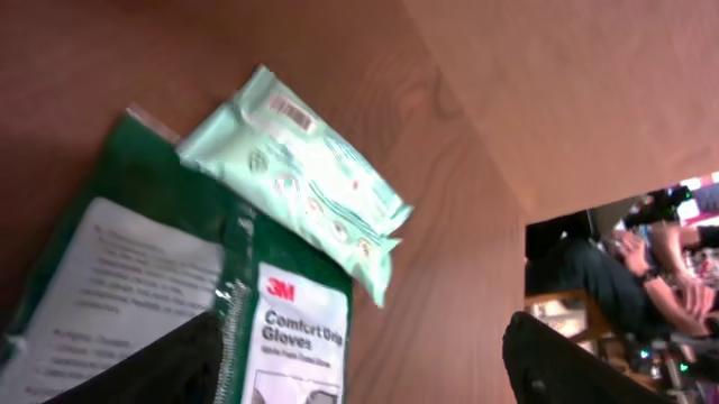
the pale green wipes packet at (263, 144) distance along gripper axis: 11 centimeters
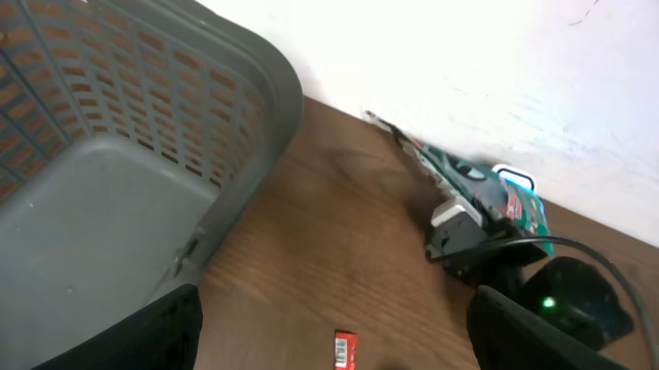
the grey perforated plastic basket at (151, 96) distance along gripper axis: 31 centimeters
